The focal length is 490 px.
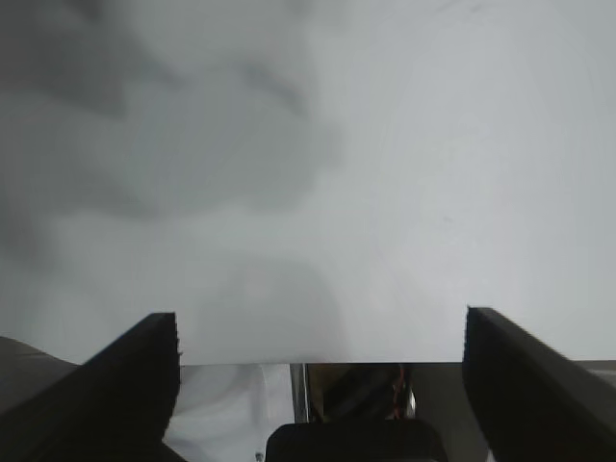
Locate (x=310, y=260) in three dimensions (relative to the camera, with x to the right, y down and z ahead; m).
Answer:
(-0.001, 0.020, 0.252)

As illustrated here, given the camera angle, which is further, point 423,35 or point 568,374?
point 423,35

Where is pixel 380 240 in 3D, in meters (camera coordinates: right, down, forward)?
(0.035, 0.010, 0.249)

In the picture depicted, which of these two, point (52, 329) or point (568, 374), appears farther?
point (52, 329)

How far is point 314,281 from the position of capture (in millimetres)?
260

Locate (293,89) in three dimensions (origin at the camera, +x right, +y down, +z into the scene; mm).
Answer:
(-8, -59, 222)

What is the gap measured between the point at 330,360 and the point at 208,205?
0.113 meters

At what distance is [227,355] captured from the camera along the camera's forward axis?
0.912 feet

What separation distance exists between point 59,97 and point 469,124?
18.7 centimetres

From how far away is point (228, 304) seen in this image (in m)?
0.265

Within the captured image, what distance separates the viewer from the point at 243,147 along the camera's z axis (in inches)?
9.08

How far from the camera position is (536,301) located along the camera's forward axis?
269mm

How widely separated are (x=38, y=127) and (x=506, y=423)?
22.2cm

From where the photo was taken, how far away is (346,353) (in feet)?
0.914

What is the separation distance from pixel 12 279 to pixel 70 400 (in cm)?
21.4

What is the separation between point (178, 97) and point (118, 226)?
71 millimetres

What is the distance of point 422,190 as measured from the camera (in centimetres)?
24.3

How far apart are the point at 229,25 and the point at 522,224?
17.1 cm

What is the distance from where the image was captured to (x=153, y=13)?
21.0 cm

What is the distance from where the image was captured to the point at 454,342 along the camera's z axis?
27.7 centimetres

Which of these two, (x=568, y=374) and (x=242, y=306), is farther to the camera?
(x=242, y=306)
